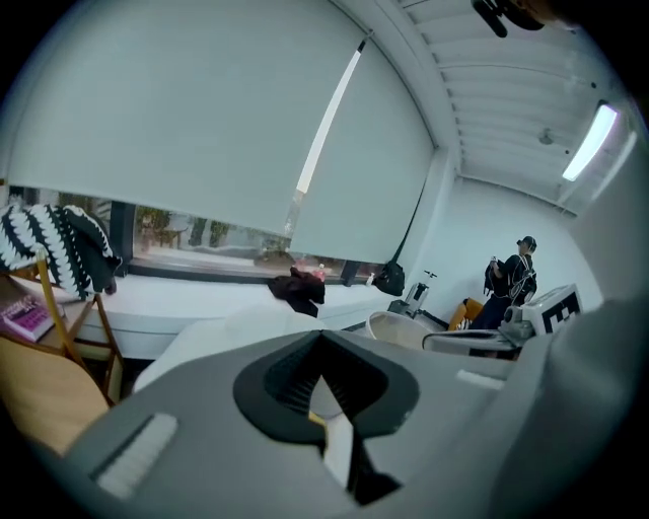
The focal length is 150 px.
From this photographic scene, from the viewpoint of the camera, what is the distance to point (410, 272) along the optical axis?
6.424 feet

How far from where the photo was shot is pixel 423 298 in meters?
2.237

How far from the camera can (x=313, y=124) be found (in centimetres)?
67.7

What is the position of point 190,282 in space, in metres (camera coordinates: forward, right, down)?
(0.669, -0.699, 0.134)

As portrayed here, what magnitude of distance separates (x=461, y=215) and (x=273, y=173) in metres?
3.464

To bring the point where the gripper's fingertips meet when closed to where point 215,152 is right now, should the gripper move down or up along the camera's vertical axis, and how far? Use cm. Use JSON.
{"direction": "up", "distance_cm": 49.5}

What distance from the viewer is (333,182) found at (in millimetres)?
892

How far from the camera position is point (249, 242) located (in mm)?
928

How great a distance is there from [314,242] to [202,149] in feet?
2.519

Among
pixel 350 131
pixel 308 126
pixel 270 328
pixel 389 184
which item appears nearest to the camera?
pixel 270 328

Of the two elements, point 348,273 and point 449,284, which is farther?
point 449,284

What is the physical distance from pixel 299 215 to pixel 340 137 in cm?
55.4

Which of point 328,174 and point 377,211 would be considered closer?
point 328,174

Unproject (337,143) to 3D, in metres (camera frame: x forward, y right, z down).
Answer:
(0.799, 0.098, -0.689)

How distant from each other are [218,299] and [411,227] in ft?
7.511

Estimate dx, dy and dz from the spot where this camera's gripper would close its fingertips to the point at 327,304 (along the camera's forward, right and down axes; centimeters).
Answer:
(92.8, 3.4, 27.6)

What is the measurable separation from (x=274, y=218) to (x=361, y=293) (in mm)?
1125

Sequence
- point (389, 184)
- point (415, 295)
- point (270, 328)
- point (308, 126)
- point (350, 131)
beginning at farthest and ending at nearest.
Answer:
1. point (415, 295)
2. point (389, 184)
3. point (350, 131)
4. point (308, 126)
5. point (270, 328)

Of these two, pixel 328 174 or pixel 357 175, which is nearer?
pixel 328 174

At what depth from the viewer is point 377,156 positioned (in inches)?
41.13

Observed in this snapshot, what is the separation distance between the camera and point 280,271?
1.111 m

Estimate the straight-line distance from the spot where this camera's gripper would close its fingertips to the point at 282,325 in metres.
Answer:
0.555

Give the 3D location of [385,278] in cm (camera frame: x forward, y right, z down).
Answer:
(181.5, 80.7, 26.2)

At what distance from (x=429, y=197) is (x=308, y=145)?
1.929 m

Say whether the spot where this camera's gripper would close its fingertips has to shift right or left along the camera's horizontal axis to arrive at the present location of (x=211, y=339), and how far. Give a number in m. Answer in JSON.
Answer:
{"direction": "left", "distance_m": 0.385}

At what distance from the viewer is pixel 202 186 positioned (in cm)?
51.7

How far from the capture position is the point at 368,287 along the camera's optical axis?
176.8 centimetres
